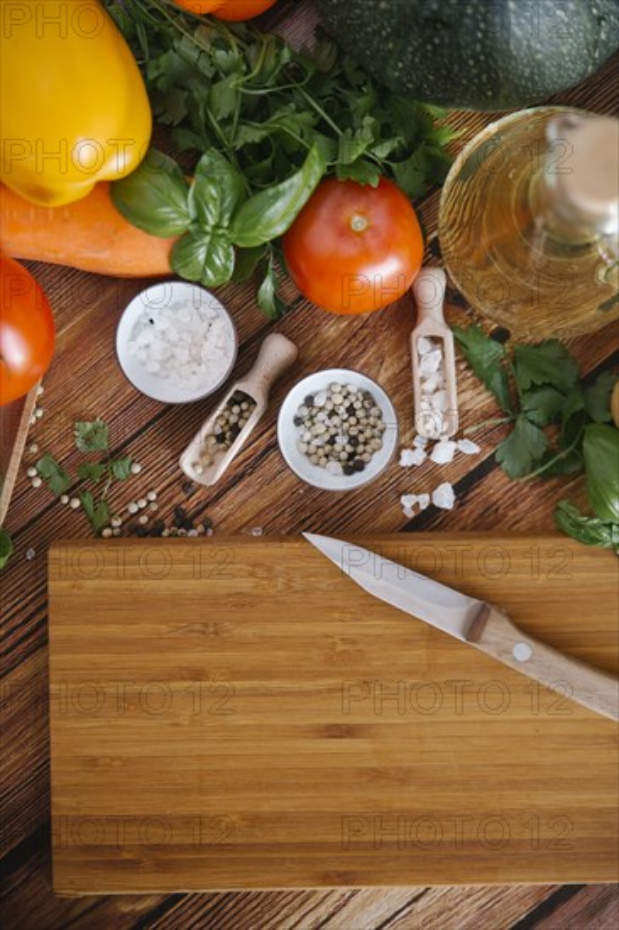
Q: The wooden spoon with peppercorn @ 237,413 length? (in cm) Tell me briefly.
A: It's about 8.3cm long.
Q: Give the depth of the wooden spoon with peppercorn @ 237,413 relative to the camera. (in cm) Tell me briefly.
A: Roughly 77.5cm.
Q: Does the bowl of peppercorn @ 337,430 fit in 10cm of space side to side? Answer yes or no.
A: yes
Q: For the wooden scoop @ 447,367, is its width over 3cm? Answer yes or no.
A: no
Q: will need to grip the red tomato @ 354,246, how wide is it
(in cm) Tell me briefly.
A: About 6.5cm.
